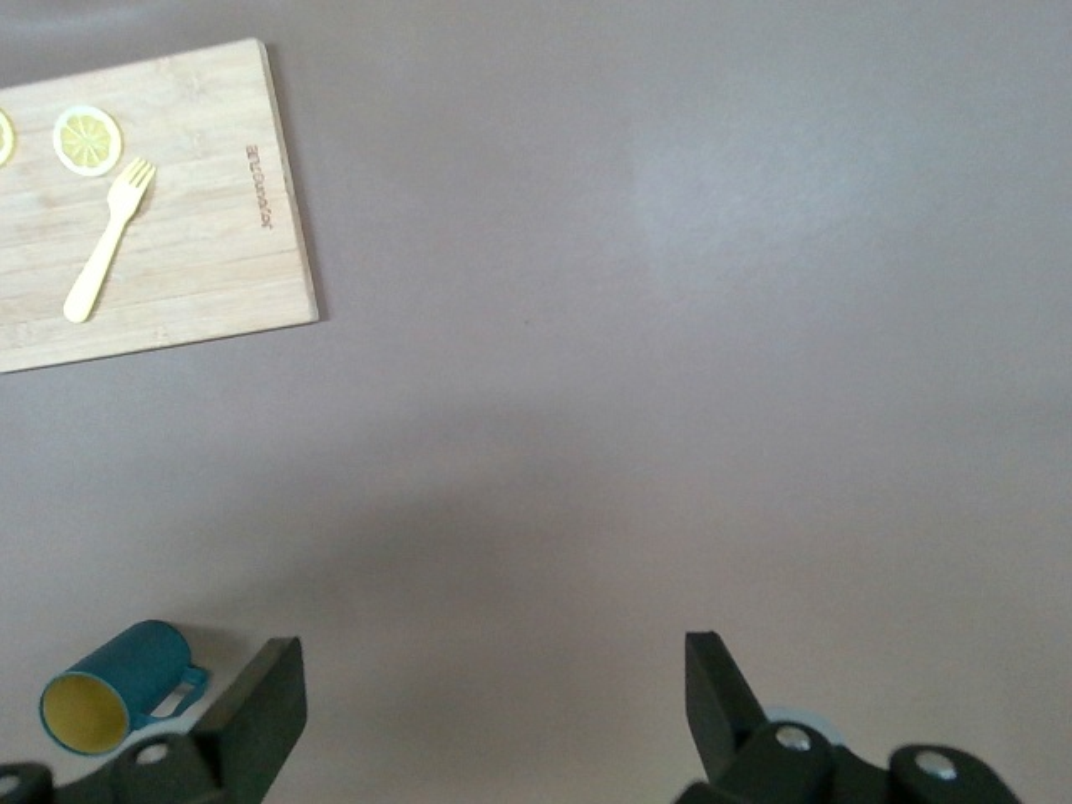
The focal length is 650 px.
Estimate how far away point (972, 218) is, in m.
0.527
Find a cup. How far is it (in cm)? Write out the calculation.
Position in the image: (97, 702)
Edge pixels: (93, 651), (143, 726)
Size in pixels = sqrt((143 - 93)^2 + (726 - 651)^2) = 90 px
True size ≈ 7.9 cm
Depth = focal length * true size / size in pixels = 650 * 7.9 / 90 = 57.1 cm
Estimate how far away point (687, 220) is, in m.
0.547
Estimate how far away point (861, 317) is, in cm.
54.8
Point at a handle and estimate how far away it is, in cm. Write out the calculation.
Position in the image: (79, 302)
Edge pixels: (72, 320), (115, 220)
Size in pixels = sqrt((115 - 72)^2 + (320 - 220)^2) = 109 px
True size ≈ 9.8 cm
Depth = focal length * true size / size in pixels = 650 * 9.8 / 109 = 58.4 cm
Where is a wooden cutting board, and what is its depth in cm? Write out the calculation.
Position in the image: (210, 263)
Edge pixels: (111, 69), (160, 346)
Size in pixels = sqrt((160 - 111)^2 + (346 - 69)^2) = 281 px
True size ≈ 23.5 cm
Depth = focal length * true size / size in pixels = 650 * 23.5 / 281 = 54.4 cm
